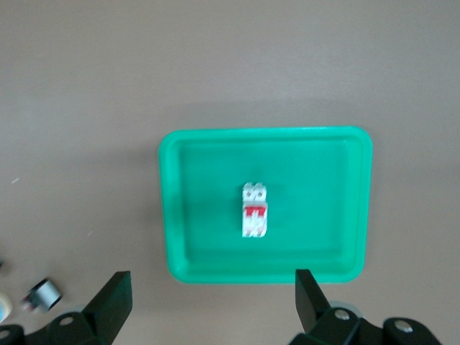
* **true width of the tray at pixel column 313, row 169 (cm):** 34
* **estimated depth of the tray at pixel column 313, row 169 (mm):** 462
